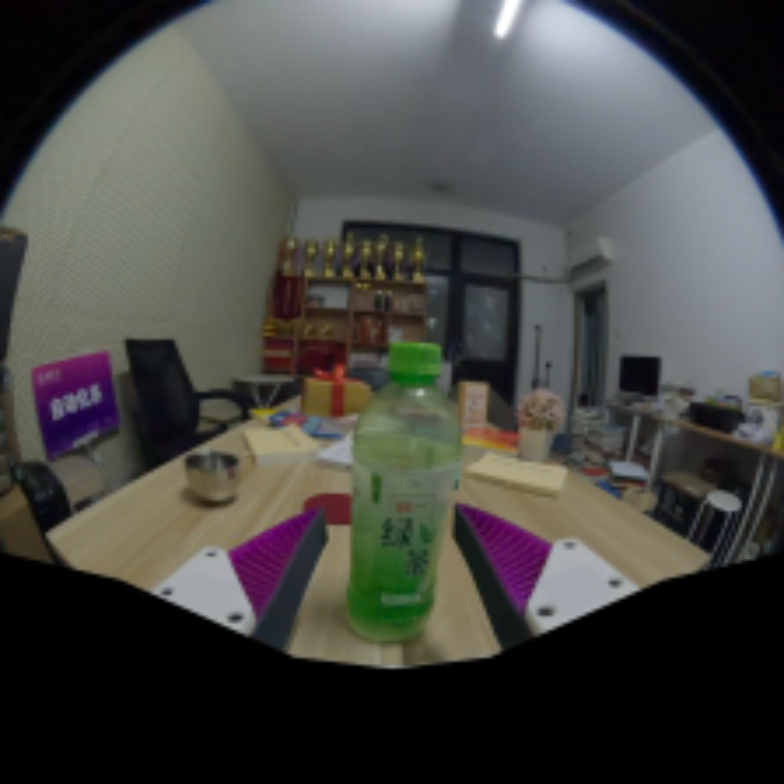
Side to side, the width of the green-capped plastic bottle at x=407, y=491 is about 4 cm.
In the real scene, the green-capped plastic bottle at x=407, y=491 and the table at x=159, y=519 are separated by 34 cm, point to point.
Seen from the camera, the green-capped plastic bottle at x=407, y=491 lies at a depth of 13 cm.
